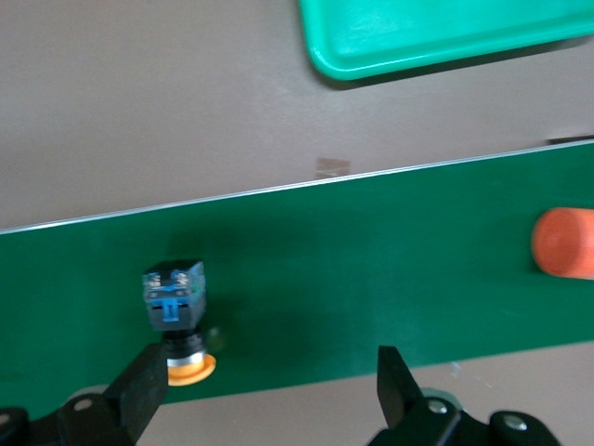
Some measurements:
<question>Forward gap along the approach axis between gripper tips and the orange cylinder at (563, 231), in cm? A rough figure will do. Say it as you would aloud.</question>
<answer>Eight centimetres.</answer>
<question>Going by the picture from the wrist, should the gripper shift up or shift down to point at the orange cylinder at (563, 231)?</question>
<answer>Up.</answer>
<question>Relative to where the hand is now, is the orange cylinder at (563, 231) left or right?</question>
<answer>Right.</answer>
